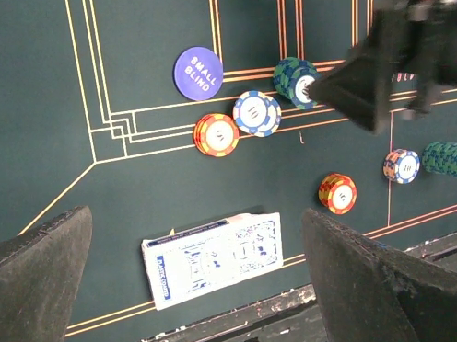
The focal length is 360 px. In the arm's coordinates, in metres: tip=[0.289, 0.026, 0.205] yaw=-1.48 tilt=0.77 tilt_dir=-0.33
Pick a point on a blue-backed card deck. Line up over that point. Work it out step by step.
Blue-backed card deck: pixel (193, 262)
Where the gripper would land: (118, 156)
Offset right in the picture ≈ 0.065 m
Offset up in the picture ≈ -0.105 m
Picture right, in the arm's axes = (cos(yaw), sin(yaw)) = (cos(-1.48), sin(-1.48)) = (0.091, -0.996)
Picture up, in the arm's axes = (-sin(yaw), cos(yaw)) = (0.996, 0.091)
Move = offset right × picture right + offset up × picture up = 0.065 × (0.091, -0.996) + (-0.105) × (0.996, 0.091) = (-0.099, -0.074) m
Goal = tip + move = (0.289, 0.026) + (-0.099, -0.074) = (0.190, -0.048) m
Length of the move = √((-0.099)² + (-0.074)²) = 0.124 m
Lined up before the move (within 0.02 m)? 0.124 ≥ 0.02, so no
